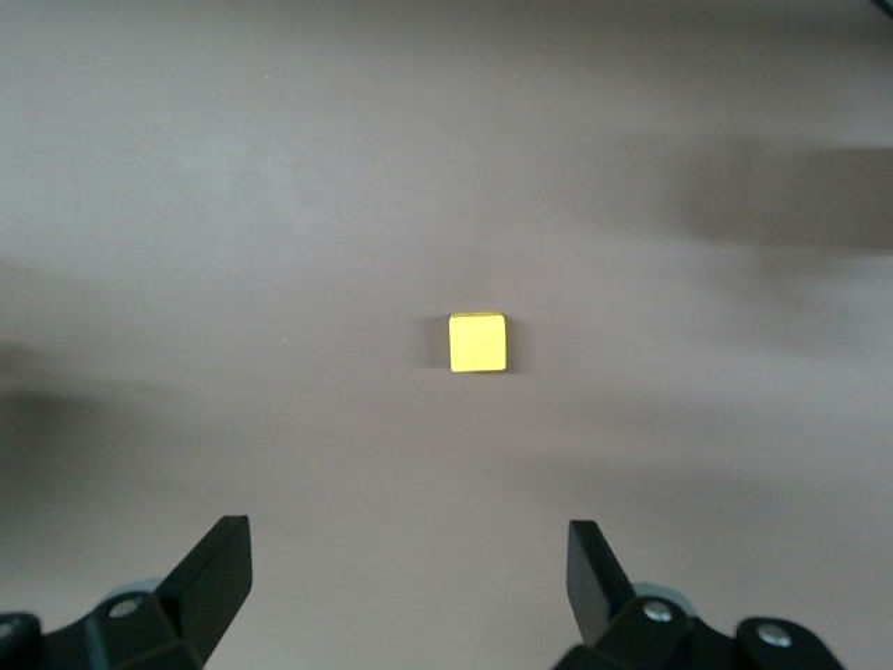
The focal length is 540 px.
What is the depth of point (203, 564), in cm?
12.3
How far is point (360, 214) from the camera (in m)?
0.53
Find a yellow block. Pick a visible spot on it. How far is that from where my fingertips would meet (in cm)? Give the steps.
Where the fingertips would meet: at (414, 533), depth ≈ 16.4 cm
Yellow block: at (476, 334), depth ≈ 49.0 cm
Forward = object depth − fingertip depth = 49.0 − 16.4 = 32.6 cm
Right of the fingertips ≈ 3.5 cm
Down from the fingertips ≈ -6.2 cm
Total distance = √(forward² + right² + down²) = √(32.6² + 3.5² + (-6.2)²) = 33.4 cm
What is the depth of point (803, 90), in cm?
49.1
